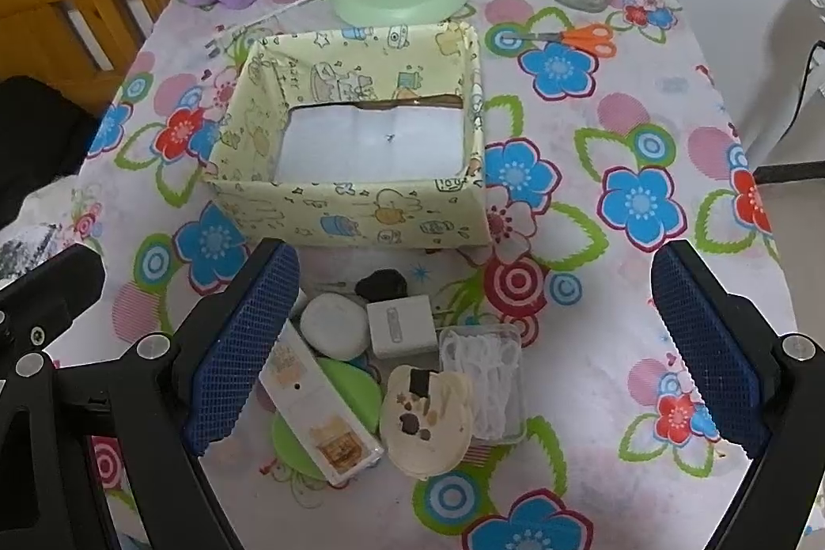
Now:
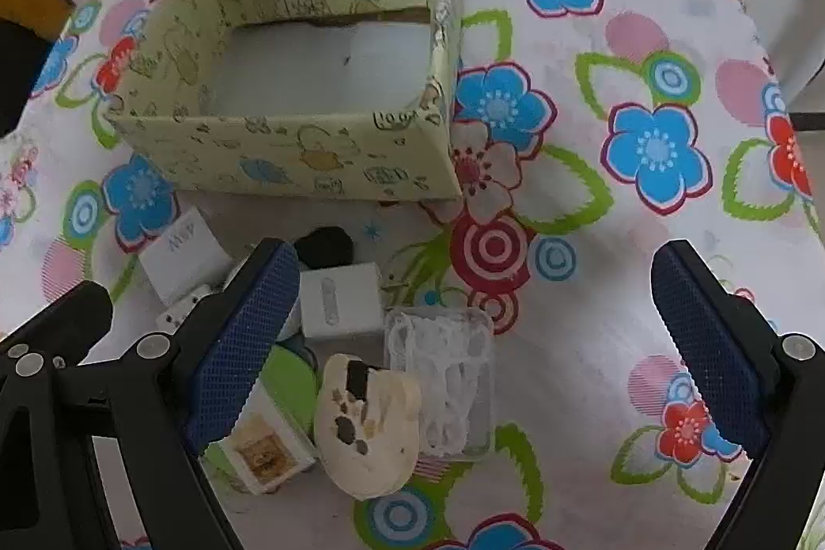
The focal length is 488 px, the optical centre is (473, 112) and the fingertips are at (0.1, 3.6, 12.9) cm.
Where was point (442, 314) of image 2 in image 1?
[481, 332]
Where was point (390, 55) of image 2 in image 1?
[427, 134]
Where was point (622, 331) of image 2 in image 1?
[620, 341]
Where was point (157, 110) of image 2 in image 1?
[240, 175]
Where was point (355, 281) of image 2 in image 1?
[413, 309]
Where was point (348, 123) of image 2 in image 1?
[416, 186]
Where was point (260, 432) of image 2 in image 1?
[340, 430]
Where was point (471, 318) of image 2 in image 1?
[503, 335]
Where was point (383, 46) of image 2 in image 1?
[421, 126]
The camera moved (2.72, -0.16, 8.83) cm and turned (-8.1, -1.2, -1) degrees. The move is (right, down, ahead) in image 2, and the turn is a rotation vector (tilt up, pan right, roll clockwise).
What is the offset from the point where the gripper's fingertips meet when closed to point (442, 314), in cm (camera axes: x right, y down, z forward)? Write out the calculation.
Match in image 1: (481, 332)
Lens distortion: too large to triangulate
Depth ≈ 25.5 cm
Right of the camera ≈ -1.7 cm
Down from the camera ≈ 11.2 cm
From the fingertips = (right, down, depth) − fingertips = (-1.7, 11.2, 25.5) − (0.1, 3.6, 12.9) = (-1.8, 7.6, 12.6) cm
Between the fingers? no
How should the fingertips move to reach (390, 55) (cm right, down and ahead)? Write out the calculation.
Match in image 1: (427, 134)
Lens distortion: small
Without the rotation = (427, 134) rotated by (8.1, 1.2, 1) degrees = (437, 64)
Shift in x = 437 − 390 = 47 px
Pixels from centre = 437 − 473 = -36 px
Depth = (focal length × move right − pixels from centre × move ahead) ÷ shift = (488 × 2.72 − (-36) × 8.83) ÷ 47 = (1327.36 − (-317.88)) ÷ 47 = 1645.24 ÷ 47 = 35.0 cm
Right of the camera ≈ -6.1 cm
Down from the camera ≈ -4.2 cm
From the fingertips = (right, down, depth) − fingertips = (-6.1, -4.2, 35.0) − (0.1, 3.6, 12.9) = (-6.2, -7.8, 22.1) cm
Between the fingers? no
